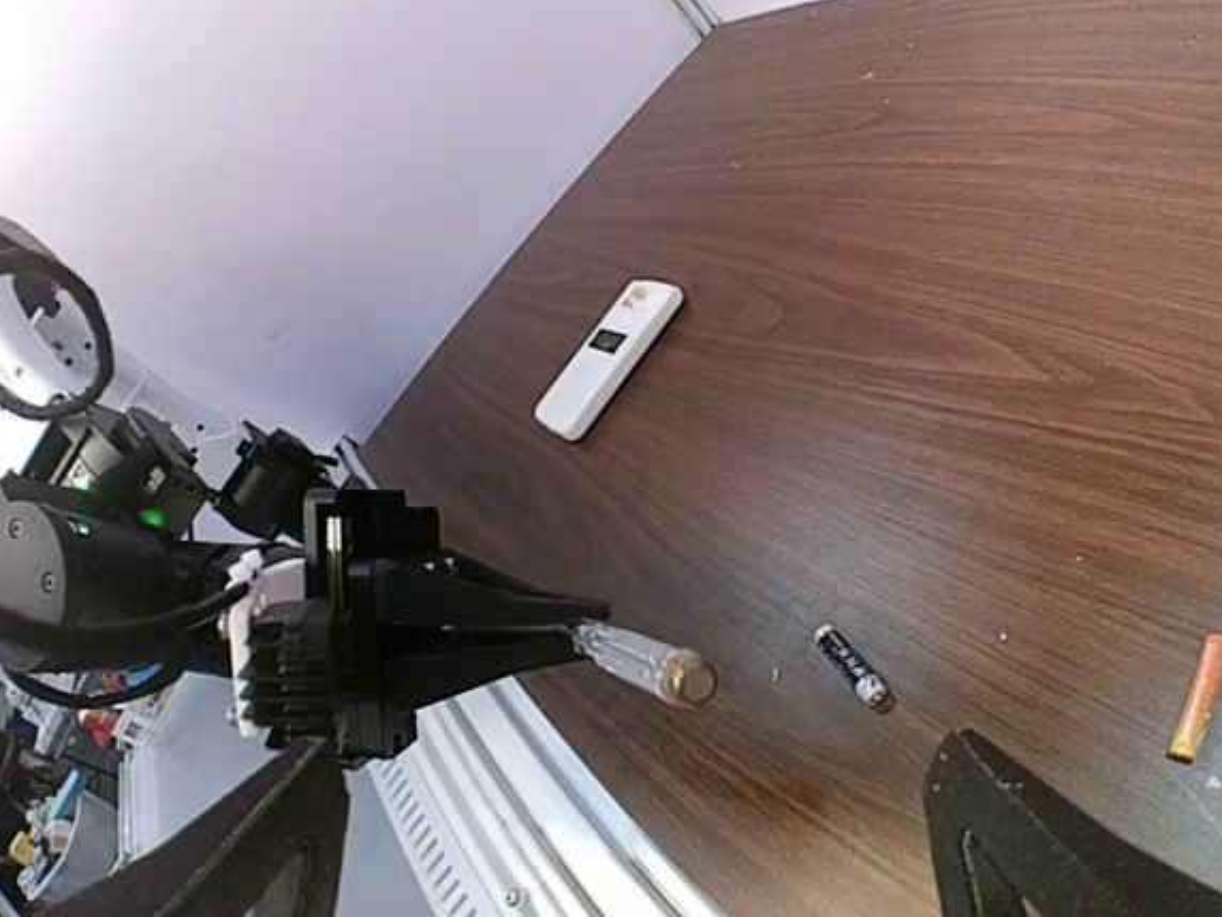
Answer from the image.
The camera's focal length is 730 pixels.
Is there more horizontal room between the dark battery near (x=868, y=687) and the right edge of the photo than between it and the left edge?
no
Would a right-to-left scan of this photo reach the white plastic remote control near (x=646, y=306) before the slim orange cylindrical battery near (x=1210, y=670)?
no
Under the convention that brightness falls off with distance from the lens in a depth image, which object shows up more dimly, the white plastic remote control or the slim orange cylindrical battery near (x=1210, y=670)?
the white plastic remote control
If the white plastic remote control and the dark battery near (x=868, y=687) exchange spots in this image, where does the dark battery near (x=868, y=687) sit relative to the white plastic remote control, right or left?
left
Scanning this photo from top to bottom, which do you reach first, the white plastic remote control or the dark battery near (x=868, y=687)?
the white plastic remote control
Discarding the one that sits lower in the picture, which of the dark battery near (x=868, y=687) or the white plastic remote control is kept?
the white plastic remote control
